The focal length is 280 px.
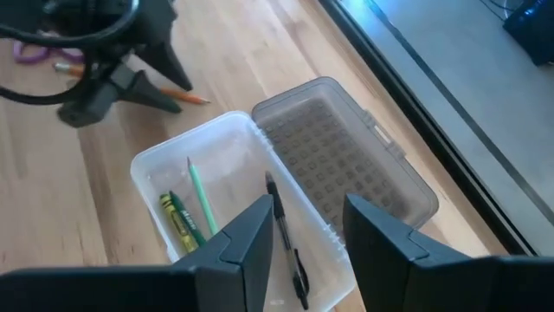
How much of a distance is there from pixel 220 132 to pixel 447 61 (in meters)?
2.107

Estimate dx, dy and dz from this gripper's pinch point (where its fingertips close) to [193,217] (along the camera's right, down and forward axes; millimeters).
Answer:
(-100, 43, 177)

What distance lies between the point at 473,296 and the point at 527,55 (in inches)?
113.96

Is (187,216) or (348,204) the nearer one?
(348,204)

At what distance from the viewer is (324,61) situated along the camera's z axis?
43.4cm

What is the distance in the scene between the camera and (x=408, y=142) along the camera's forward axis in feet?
1.280

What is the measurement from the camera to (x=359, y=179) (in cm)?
34.2

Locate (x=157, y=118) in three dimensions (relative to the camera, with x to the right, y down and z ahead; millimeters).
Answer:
(-147, -45, 332)

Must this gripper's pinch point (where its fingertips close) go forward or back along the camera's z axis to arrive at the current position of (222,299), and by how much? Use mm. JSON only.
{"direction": "back", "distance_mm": 63}

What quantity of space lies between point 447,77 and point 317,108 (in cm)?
186.8

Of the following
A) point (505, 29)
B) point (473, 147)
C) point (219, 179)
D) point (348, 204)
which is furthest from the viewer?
point (505, 29)

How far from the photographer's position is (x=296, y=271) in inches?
10.70

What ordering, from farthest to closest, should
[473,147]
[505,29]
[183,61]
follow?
1. [505,29]
2. [473,147]
3. [183,61]

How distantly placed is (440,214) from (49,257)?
0.416 meters

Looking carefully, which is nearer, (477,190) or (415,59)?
(477,190)

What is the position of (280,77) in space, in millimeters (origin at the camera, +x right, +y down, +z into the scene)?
(-2, -112, 400)

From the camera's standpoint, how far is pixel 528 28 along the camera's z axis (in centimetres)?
206.4

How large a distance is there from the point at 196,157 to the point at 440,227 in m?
0.301

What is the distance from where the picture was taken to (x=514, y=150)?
1.648 metres

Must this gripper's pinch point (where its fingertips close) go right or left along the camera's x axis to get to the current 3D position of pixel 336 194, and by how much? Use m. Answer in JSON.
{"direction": "right", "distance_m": 0.053}

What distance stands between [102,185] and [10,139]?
0.353 ft

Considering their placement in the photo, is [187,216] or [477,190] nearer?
[187,216]

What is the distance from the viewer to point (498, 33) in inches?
86.39

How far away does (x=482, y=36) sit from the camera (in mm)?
2136

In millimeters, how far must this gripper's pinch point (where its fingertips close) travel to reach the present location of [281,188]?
205

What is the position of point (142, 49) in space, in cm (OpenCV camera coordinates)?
(-15.6, -11.9, 31.2)

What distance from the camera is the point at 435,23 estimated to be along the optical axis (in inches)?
83.19
